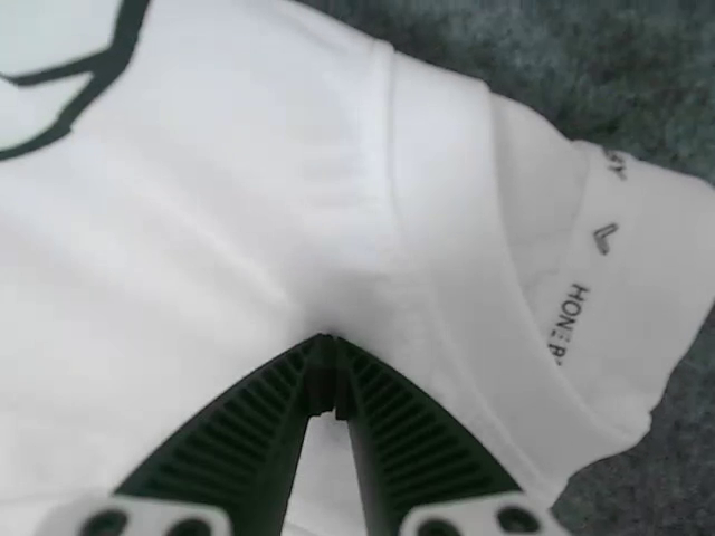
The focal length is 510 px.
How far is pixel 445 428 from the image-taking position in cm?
10.8

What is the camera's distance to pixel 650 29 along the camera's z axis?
0.380ft

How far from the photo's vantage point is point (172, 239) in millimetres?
140

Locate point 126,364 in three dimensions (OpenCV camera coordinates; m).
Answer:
(-0.066, 0.029, 0.148)

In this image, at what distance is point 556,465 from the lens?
5.74 inches

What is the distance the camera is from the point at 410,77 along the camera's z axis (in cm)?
12.1

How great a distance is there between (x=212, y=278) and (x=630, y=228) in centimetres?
11.0

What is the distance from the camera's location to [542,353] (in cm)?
13.5

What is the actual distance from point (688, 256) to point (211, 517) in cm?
12.1

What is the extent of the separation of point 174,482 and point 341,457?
0.064m

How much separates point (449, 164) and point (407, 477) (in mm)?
75

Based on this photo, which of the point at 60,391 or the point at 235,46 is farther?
the point at 60,391

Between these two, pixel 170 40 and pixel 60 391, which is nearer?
pixel 170 40

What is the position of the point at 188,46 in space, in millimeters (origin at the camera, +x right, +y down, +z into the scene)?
(-39, -51, 120)

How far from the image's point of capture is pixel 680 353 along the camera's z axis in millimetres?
134

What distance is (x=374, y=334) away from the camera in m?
0.141

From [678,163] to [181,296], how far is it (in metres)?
0.134

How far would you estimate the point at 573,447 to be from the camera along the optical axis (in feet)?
0.468

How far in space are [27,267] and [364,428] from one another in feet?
0.345

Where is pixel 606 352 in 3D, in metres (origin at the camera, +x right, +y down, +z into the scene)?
(0.068, 0.024, 0.137)
